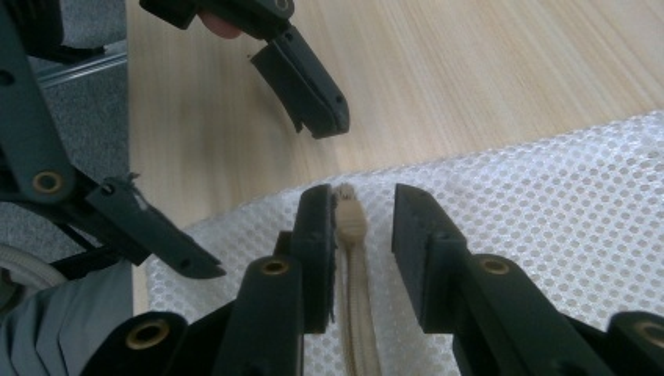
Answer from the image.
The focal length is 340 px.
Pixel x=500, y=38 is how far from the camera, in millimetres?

Roughly 158 millimetres

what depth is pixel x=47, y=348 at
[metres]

Roughly 0.191 metres

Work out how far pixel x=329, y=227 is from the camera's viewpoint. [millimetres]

Roughly 79 millimetres

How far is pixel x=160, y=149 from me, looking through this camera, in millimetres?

Roughly 159 millimetres

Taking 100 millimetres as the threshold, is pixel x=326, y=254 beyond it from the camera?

No

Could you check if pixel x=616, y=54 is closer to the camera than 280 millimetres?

Yes

